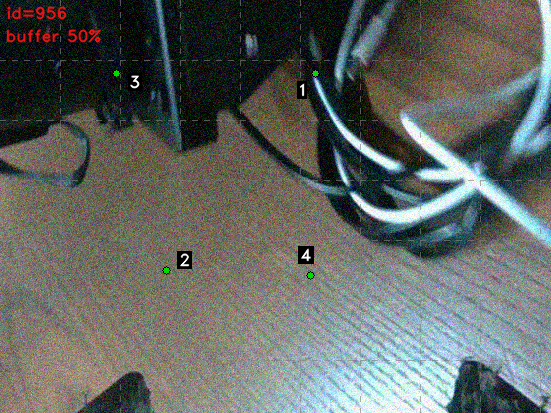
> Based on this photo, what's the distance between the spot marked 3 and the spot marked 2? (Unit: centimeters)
Around 14.6 centimeters.
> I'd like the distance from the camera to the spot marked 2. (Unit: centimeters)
Around 27.8 centimeters.
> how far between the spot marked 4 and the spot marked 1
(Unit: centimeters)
Around 8.3 centimeters.
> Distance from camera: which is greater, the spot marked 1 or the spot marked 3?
The spot marked 1.
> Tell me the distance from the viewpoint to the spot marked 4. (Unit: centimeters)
Around 21.7 centimeters.
